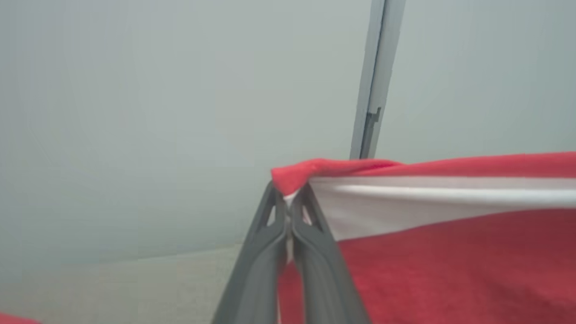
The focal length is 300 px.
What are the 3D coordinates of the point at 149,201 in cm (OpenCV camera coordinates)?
(-29.0, 8.3, 62.4)

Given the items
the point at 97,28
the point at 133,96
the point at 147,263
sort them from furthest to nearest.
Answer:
the point at 133,96 → the point at 97,28 → the point at 147,263

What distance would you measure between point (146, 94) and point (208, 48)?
0.462 ft

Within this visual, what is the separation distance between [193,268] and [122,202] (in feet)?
1.020

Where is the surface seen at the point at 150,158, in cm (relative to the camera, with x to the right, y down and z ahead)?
(-27.1, -0.6, 59.0)

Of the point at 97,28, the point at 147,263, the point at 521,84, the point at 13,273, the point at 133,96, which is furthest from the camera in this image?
the point at 521,84

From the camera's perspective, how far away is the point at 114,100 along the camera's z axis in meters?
0.532

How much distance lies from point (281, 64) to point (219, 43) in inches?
4.83

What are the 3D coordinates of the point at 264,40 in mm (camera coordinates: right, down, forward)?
(-43, -229, 562)

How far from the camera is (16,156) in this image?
20.53 inches

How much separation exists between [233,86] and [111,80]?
21.1 cm

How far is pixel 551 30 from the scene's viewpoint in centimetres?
70.0

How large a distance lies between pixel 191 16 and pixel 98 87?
204 millimetres

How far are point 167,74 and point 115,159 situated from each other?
0.636ft

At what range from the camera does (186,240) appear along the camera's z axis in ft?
2.248

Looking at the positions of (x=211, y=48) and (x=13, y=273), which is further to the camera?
(x=13, y=273)

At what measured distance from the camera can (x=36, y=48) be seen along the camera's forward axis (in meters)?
0.469

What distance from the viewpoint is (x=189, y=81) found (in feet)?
1.821

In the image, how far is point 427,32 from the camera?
25.15 inches

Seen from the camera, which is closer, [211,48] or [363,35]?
[211,48]

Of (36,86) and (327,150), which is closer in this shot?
(36,86)

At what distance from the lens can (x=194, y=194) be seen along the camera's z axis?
2.124 feet

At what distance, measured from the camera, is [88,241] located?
62.2 centimetres
